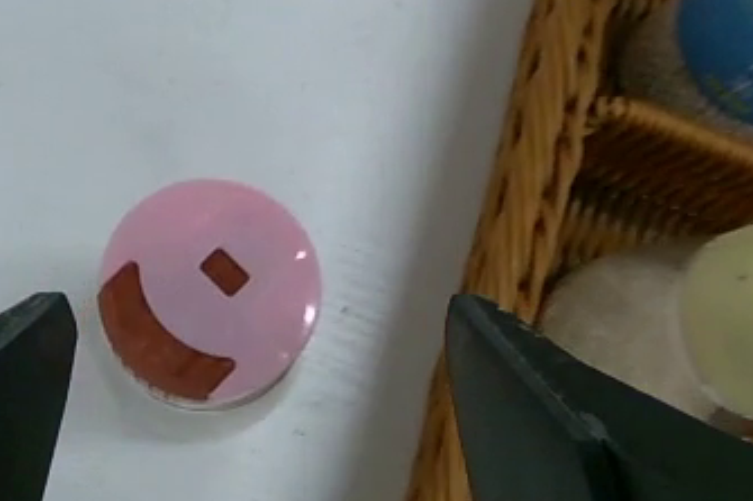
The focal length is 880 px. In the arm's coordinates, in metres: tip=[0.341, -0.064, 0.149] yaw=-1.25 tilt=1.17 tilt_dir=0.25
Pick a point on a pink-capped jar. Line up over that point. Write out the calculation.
Pink-capped jar: at (207, 290)
Where the gripper would land: (238, 341)
Error right in the picture ≈ -0.006 m
Error up in the picture ≈ 0.010 m
Picture right, in the arm's axes = (cos(yaw), sin(yaw)) = (cos(-1.25), sin(-1.25)) = (0.315, -0.949)
Picture up, in the arm's axes = (-sin(yaw), cos(yaw)) = (0.949, 0.315)
Move = error right × picture right + error up × picture up = -0.006 × (0.315, -0.949) + 0.010 × (0.949, 0.315) = (0.008, 0.009) m
Goal = tip + move = (0.341, -0.064) + (0.008, 0.009) = (0.349, -0.055) m
Length of the move = √(0.008² + 0.009²) = 0.012 m
Lined up before the move (within 0.02 m)? 0.012 < 0.02, so yes
